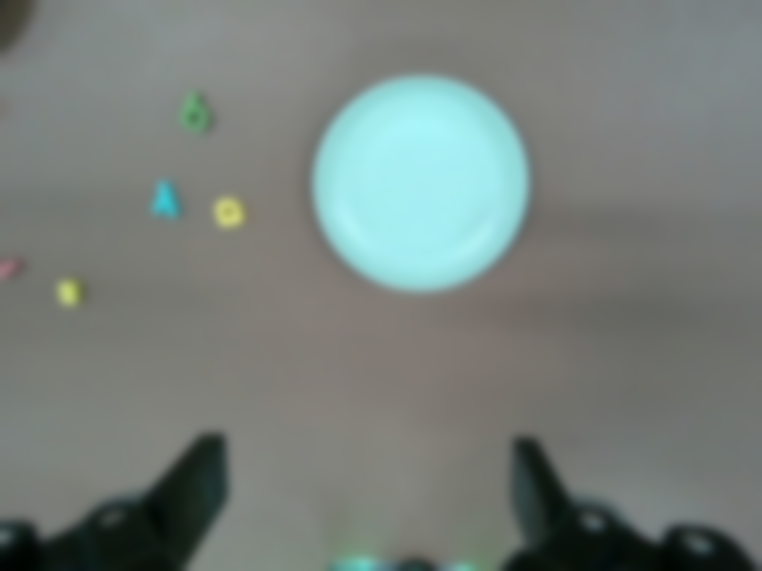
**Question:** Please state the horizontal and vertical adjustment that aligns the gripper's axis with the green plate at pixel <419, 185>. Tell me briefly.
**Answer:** Just 2.7 cm to the right and 10.6 cm up.

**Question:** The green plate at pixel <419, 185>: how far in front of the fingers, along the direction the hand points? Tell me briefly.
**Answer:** Around 32.4 cm to go.

